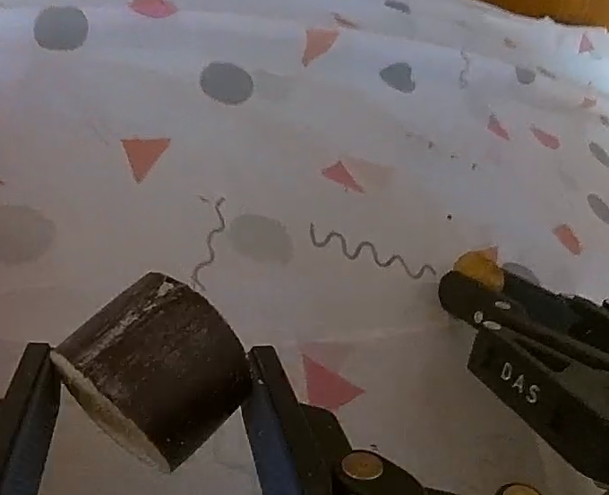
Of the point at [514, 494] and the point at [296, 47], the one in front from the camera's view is the point at [514, 494].
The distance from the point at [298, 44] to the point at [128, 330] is 11 in.
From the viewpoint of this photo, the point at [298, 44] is 13 in away.
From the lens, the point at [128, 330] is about 4 in away.
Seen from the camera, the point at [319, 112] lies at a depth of 12 in.
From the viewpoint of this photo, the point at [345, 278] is 9 in away.
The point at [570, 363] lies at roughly 6 in from the camera.
